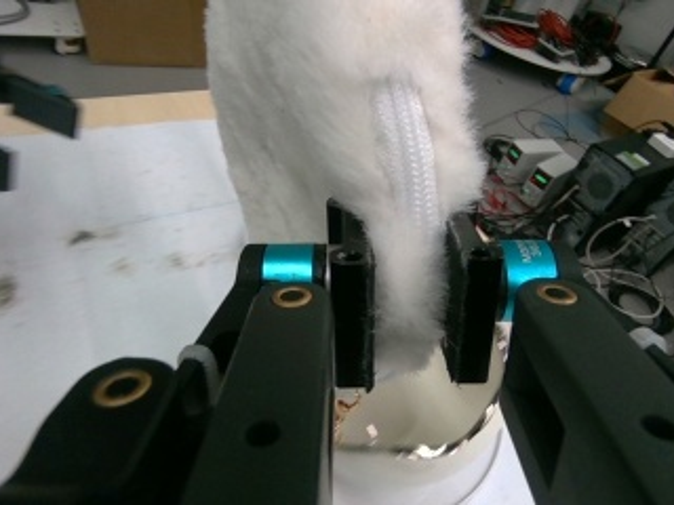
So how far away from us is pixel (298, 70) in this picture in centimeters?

10.1

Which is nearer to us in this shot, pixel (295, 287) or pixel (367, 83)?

pixel (295, 287)

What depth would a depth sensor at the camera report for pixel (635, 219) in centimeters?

138.5

